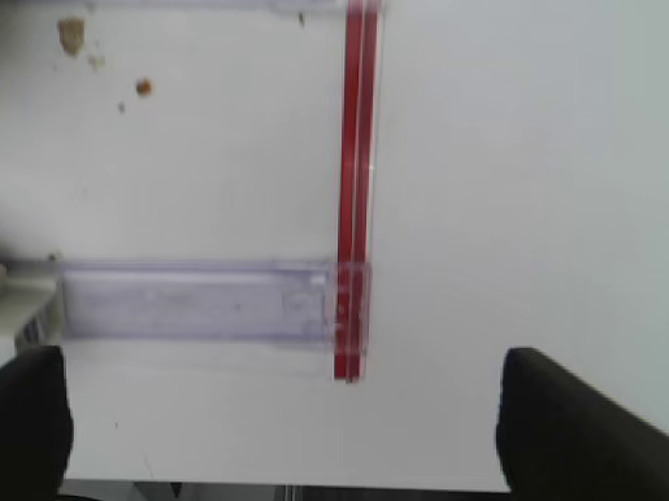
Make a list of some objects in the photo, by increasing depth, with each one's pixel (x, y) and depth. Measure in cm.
- brown crumb: [72, 31], 21.0 cm
- clear plastic strip: [239, 301], 24.4 cm

